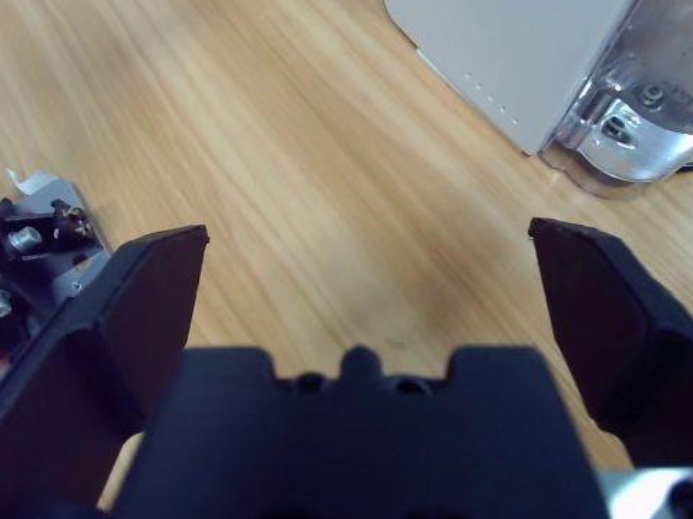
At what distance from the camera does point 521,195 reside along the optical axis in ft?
0.931

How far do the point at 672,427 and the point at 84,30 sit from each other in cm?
46.7

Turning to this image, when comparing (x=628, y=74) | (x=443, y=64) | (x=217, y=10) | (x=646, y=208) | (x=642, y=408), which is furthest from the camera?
(x=217, y=10)

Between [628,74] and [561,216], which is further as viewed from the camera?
[561,216]

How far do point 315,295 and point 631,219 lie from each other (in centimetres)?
21.3

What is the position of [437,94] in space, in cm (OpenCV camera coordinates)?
(6.9, -12.5, 31.4)

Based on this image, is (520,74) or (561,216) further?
(561,216)

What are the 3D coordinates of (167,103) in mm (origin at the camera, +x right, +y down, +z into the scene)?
(-140, -123, 332)

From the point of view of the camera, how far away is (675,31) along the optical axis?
16.9 cm

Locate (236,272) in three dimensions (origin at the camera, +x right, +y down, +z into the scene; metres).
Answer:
(-0.073, 0.008, 0.283)

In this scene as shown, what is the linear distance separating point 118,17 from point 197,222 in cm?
21.8

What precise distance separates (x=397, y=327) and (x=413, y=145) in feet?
0.433

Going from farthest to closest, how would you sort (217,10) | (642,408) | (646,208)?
(217,10) > (646,208) > (642,408)

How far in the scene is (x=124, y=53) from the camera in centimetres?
35.2

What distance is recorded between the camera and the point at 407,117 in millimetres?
310

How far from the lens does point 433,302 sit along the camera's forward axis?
26.6 cm

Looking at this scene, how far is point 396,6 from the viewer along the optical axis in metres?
0.321

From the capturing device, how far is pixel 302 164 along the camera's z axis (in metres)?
0.305

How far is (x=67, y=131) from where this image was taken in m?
0.332

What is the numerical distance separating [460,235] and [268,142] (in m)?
0.155

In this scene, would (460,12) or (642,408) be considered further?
(460,12)

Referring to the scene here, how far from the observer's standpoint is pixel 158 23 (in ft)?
1.182

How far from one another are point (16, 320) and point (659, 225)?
409 mm
